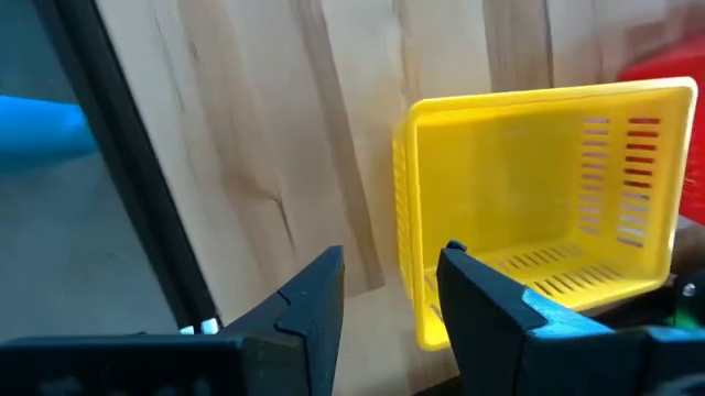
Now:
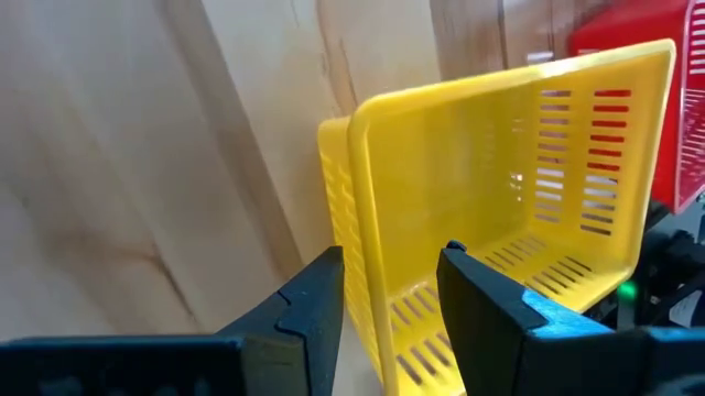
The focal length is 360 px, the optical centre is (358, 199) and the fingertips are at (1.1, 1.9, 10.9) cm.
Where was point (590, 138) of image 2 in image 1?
[625, 158]
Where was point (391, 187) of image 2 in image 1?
[441, 178]
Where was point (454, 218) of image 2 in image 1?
[497, 214]
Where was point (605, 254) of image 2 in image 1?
[636, 264]
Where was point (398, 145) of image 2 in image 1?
[451, 147]
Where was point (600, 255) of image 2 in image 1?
[631, 265]
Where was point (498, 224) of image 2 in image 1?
[542, 228]
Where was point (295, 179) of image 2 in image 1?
[373, 162]
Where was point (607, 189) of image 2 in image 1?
[640, 205]
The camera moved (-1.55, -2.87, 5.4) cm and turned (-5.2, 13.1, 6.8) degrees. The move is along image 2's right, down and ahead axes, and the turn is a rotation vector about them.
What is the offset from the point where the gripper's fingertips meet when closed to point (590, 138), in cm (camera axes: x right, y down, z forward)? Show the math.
In image 1: (625, 158)
Lens distortion: small
Without the rotation = (625, 158) rotated by (5.2, -13.1, -6.8) degrees = (510, 108)
Disparity in x = 510 - 590 = -80 px
Pixels from centre = 510 - 358 = 152 px
Depth = (focal length * move right - pixels from centre * move ahead) / disparity = (360 * (-1.55) - 152 * 5.4) / (-80) = (-558 - 820.8) / (-80) = -1378.8 / (-80) = 17.2 cm
Right of the camera = (x - centre x) * depth / focal length = (590 - 358) * 17.2 / 360 = 11.1 cm
Down from the camera = (y - centre y) * depth / focal length = (138 - 199) * 17.2 / 360 = -2.9 cm
Offset = (right, down, depth) - fingertips = (11.1, -2.9, 17.2) - (1.1, 1.9, 10.9) = (10.0, -4.8, 6.3) cm
Would the fingertips close on that exact spot? no
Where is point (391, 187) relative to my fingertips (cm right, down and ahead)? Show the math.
In image 1: (441, 178)
Lens distortion: small
Without the rotation = (441, 178) rotated by (5.2, -13.1, -6.8) degrees = (353, 141)
Disparity in y = 141 - 187 = -46 px
Pixels from centre = 141 - 199 = -58 px
Depth = (focal length * move down - pixels from centre * move ahead) / disparity = (360 * (-2.87) - (-58) * 5.4) / (-46) = (-1033.2 - (-313.2)) / (-46) = -720 / (-46) = 15.7 cm
Right of the camera = (x - centre x) * depth / focal length = (391 - 358) * 15.7 / 360 = 1.4 cm
Down from the camera = (y - centre y) * depth / focal length = (187 - 199) * 15.7 / 360 = -0.5 cm
Offset = (right, down, depth) - fingertips = (1.4, -0.5, 15.7) - (1.1, 1.9, 10.9) = (0.3, -2.4, 4.8) cm
Would the fingertips close on that exact spot? no
